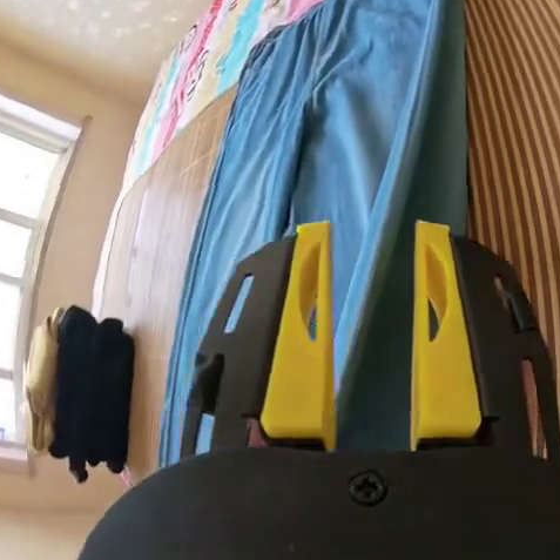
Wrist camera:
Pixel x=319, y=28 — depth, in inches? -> Its depth is about 14.6 in.
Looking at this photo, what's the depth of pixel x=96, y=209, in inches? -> About 70.9 in.
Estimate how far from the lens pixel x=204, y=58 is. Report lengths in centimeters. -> Maybe 91.5 cm.
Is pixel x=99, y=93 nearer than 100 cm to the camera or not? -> no
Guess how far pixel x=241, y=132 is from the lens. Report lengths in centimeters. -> It's roughly 48.0 cm from the lens.
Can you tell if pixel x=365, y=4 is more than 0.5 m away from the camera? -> no
